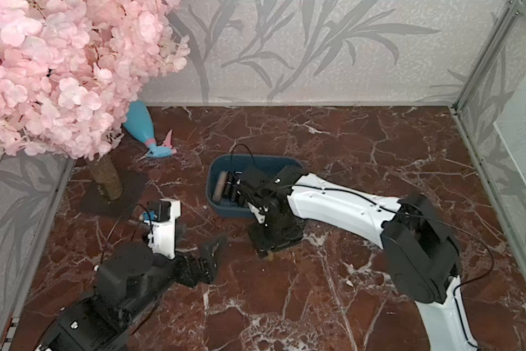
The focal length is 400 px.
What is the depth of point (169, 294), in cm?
86.8
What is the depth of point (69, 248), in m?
0.94
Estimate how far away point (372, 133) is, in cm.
117.3
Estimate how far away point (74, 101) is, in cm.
55.0
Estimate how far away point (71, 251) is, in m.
0.94
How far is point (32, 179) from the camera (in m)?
1.01
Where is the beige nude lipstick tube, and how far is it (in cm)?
(218, 196), 101.0 cm
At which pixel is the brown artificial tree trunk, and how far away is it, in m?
(103, 171), 0.921 m
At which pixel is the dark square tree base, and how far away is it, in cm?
(94, 201), 100.8 cm
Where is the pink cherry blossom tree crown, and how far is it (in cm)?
(44, 67), 59.9 cm
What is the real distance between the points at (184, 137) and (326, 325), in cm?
62.5
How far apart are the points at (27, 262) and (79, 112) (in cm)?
61.8
